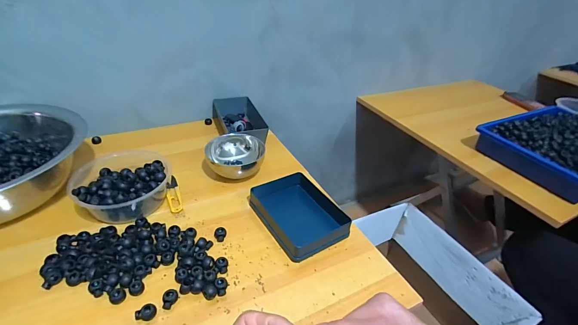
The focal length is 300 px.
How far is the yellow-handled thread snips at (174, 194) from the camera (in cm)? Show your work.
Endpoints: (171, 176), (180, 212)
True size ≈ 6.5 cm
Size in the image = √((180 - 171)² + (212 - 176)²) = 37 px
Depth = focal length · true size / size in the image = 300 · 6.5 / 37 = 52.7 cm
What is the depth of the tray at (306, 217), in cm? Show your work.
Endpoints: (276, 179), (327, 247)
True size ≈ 14.1 cm
Size in the image = √((327 - 276)² + (247 - 179)²) = 85 px
Depth = focal length · true size / size in the image = 300 · 14.1 / 85 = 49.8 cm
